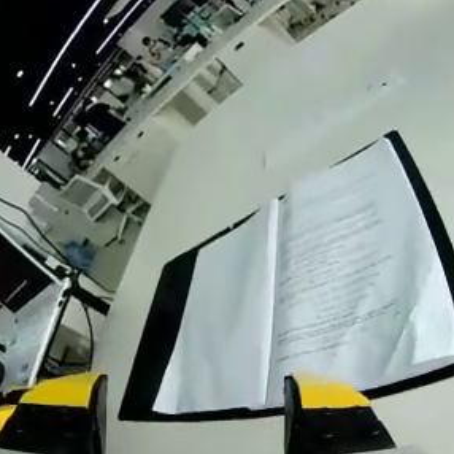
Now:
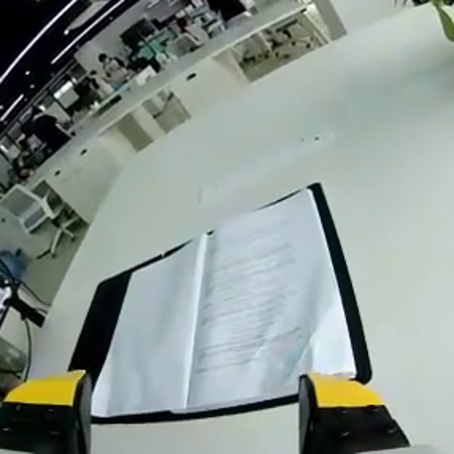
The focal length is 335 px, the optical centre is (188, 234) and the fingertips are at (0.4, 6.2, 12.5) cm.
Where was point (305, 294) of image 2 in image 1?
[399, 259]
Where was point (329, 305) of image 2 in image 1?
[428, 271]
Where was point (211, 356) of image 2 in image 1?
[293, 341]
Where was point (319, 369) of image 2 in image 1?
[423, 352]
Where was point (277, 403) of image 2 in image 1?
[374, 395]
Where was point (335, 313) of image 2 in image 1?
[437, 280]
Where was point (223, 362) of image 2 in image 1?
[307, 348]
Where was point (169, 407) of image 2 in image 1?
[245, 402]
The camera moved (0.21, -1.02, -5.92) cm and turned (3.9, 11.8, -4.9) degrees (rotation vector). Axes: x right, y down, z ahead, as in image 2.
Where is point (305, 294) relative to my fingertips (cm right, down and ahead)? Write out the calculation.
Match in image 1: (399, 259)
Lens distortion: too large to triangulate
Depth ~ 35.3 cm
Right of the camera ~ 13.0 cm
Down from the camera ~ 6.7 cm
Offset = (right, down, depth) - fingertips = (13.0, 6.7, 35.3) - (0.4, 6.2, 12.5) = (12.6, 0.5, 22.8) cm
Between the fingers? no
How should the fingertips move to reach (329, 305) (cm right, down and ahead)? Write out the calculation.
Match in image 1: (428, 271)
Lens distortion: too large to triangulate
Depth ~ 31.9 cm
Right of the camera ~ 14.5 cm
Down from the camera ~ 7.4 cm
Offset = (right, down, depth) - fingertips = (14.5, 7.4, 31.9) - (0.4, 6.2, 12.5) = (14.1, 1.2, 19.4) cm
Between the fingers? no
